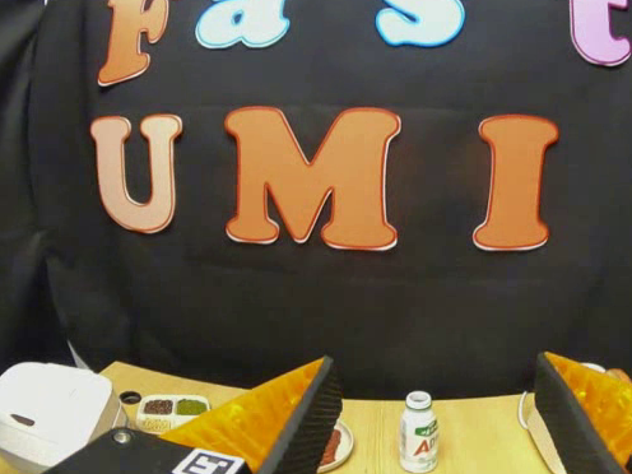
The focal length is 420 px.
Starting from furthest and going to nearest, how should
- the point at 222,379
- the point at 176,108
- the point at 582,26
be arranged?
the point at 222,379 > the point at 176,108 > the point at 582,26

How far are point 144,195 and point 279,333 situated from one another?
48.3 cm

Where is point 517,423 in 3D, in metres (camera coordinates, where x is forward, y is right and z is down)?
(0.627, 0.342, 0.419)

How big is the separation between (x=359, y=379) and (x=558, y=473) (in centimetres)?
53.1

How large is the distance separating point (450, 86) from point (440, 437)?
0.764 meters

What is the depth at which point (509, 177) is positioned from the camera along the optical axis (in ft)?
2.357

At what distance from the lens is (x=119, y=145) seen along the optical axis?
92.4cm

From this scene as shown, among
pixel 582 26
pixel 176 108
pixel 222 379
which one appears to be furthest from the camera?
pixel 222 379

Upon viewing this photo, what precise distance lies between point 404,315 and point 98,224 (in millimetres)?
832

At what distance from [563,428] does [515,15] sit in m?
0.856

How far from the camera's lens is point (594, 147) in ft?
2.191

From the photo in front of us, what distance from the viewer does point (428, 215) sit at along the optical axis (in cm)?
77.6

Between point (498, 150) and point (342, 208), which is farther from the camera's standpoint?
point (342, 208)

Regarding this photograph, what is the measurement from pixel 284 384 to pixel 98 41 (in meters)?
1.138

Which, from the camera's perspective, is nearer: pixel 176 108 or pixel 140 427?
pixel 140 427

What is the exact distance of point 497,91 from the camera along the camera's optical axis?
689mm

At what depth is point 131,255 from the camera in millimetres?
989

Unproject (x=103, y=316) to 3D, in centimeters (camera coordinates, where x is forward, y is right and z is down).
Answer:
(110.5, -66.5, 29.0)

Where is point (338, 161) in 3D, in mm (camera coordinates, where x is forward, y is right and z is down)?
(789, 42, -168)

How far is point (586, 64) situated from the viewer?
0.629 m

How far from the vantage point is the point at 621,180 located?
2.196 ft

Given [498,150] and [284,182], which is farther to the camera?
[284,182]

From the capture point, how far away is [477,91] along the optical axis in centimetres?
69.8
